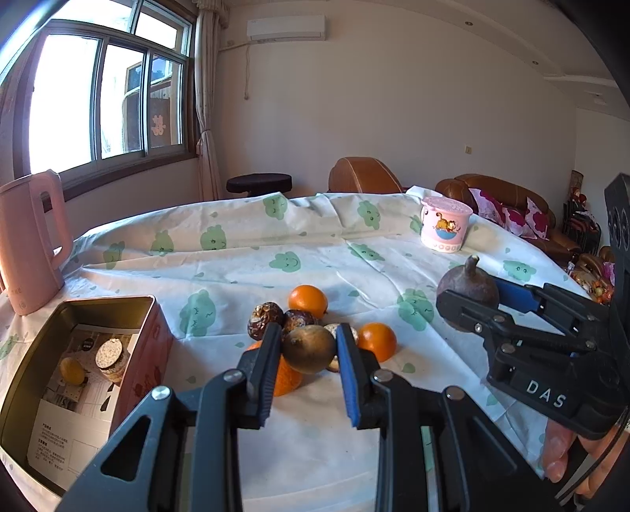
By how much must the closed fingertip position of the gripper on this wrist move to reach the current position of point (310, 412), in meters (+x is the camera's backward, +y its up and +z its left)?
(-0.020, -0.067, -0.002)

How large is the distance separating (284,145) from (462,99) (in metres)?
2.123

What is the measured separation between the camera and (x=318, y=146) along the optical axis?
2.216 metres

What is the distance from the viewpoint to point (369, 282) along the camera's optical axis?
11.52 inches

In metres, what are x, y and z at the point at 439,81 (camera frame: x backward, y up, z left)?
(-1.718, 2.043, -1.428)

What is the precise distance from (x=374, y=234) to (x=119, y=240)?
18.43 inches

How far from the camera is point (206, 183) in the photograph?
206.6 cm

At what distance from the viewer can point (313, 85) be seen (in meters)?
1.892

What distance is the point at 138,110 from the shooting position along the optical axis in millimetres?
1140

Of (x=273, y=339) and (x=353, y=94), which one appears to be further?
(x=353, y=94)

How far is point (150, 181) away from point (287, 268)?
5.355ft

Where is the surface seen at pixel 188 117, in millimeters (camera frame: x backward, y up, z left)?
(-1707, 1419, 1116)

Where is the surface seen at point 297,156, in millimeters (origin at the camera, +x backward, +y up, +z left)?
(-2273, 1155, 107)

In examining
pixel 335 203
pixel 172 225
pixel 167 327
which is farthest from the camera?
pixel 335 203

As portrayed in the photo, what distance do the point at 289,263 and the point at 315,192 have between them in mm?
2267

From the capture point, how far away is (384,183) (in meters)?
1.266

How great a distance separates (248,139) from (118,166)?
1.447 meters

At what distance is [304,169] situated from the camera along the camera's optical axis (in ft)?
7.661

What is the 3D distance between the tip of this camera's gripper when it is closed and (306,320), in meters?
0.073

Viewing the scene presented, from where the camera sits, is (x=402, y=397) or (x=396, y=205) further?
(x=396, y=205)

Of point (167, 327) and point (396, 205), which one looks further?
point (396, 205)

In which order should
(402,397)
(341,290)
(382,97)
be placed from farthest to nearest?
(382,97)
(341,290)
(402,397)

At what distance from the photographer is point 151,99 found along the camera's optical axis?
1220 mm

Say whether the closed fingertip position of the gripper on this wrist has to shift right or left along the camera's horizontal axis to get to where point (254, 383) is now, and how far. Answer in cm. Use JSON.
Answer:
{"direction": "left", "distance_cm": 1.8}

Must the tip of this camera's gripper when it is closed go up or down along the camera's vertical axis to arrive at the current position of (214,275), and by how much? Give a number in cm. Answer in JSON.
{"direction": "up", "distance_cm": 2.7}

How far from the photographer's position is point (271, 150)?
2.239m

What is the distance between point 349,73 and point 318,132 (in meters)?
0.747
